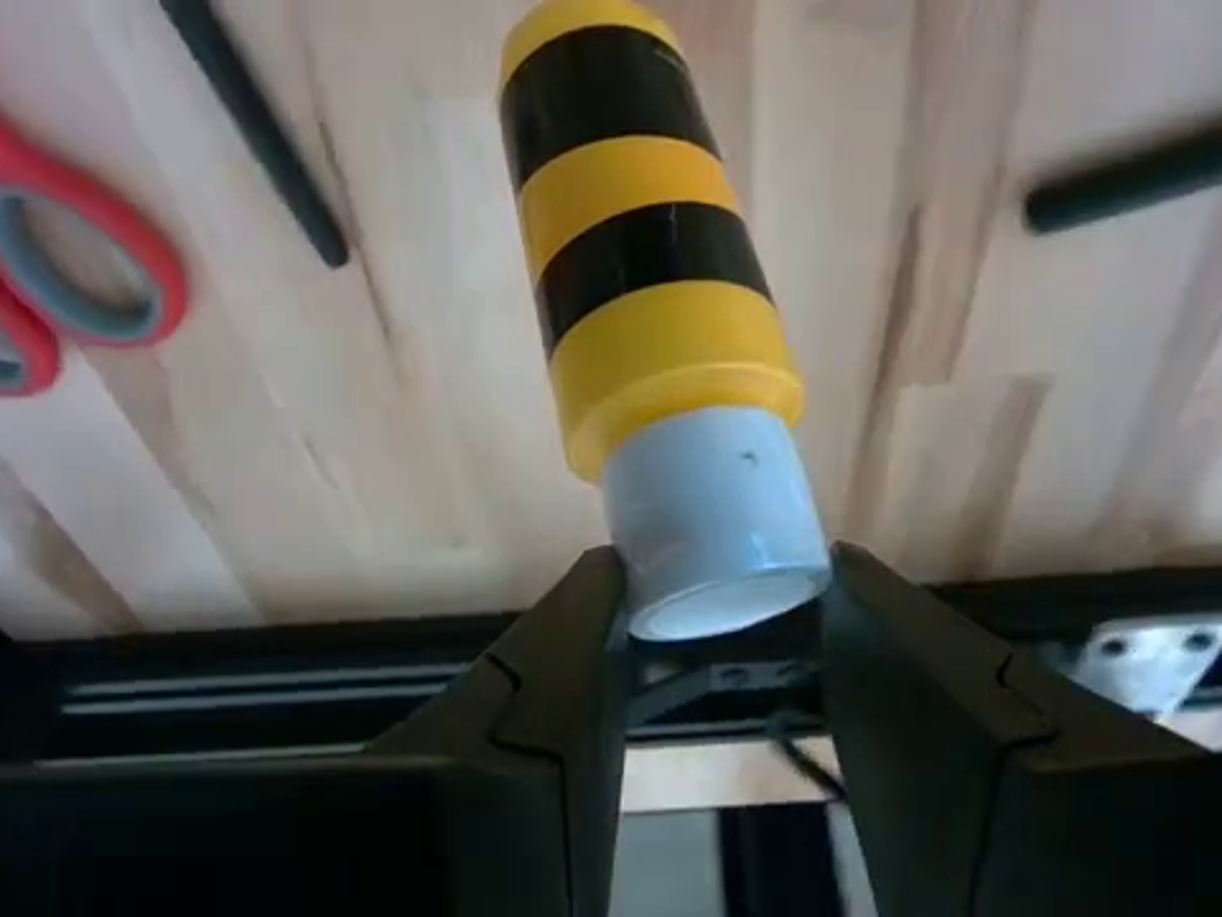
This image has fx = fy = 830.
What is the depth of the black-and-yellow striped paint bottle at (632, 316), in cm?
10.8
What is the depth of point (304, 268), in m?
0.204
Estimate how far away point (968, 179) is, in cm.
19.3
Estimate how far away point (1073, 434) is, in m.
0.252
